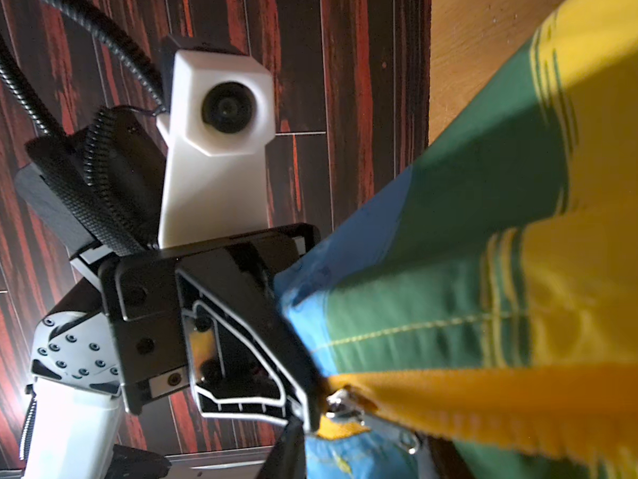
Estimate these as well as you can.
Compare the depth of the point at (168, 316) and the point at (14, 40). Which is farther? The point at (14, 40).
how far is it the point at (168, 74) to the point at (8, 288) 0.724 m.
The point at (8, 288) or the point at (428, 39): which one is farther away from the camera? The point at (8, 288).
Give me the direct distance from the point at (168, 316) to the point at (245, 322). 0.055 m.
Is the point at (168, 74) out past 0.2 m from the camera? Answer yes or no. No.
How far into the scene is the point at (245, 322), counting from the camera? 0.125 m.
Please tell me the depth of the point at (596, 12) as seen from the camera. 0.079 m.
